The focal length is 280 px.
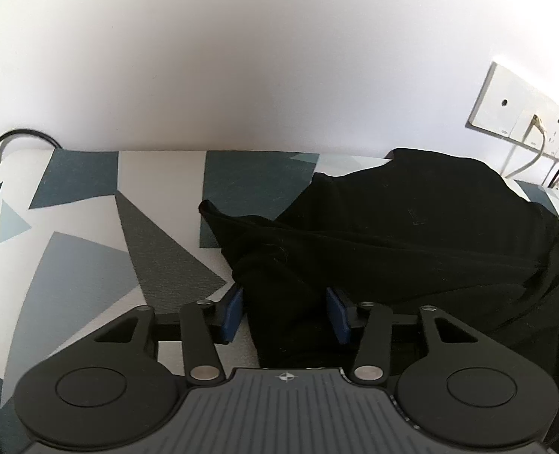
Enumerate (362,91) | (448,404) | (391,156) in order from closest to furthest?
(448,404) < (362,91) < (391,156)

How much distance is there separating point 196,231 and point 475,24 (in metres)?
0.339

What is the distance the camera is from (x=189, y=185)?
0.752 ft

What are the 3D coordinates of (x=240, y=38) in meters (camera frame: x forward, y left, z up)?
(0.196, 0.034, 0.159)

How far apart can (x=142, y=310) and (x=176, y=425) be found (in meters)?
0.058

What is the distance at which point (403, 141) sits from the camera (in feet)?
0.951

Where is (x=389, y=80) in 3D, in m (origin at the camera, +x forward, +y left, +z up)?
(0.234, -0.108, 0.145)

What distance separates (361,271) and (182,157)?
0.194 metres

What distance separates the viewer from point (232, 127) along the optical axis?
0.261 metres

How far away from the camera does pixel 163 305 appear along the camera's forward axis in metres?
0.158

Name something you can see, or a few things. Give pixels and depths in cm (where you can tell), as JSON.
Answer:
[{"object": "thin black cable", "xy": [25, 131]}, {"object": "soft black garment", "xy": [397, 232], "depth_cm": 19.7}]

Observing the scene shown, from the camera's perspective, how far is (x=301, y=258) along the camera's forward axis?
169mm

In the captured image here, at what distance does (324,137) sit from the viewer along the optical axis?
0.916 feet

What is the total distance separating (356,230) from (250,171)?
11.2 cm

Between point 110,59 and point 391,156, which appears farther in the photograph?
point 391,156

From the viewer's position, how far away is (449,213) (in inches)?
8.31

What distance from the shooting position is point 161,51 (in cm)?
19.3

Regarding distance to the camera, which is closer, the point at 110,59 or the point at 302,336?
the point at 302,336
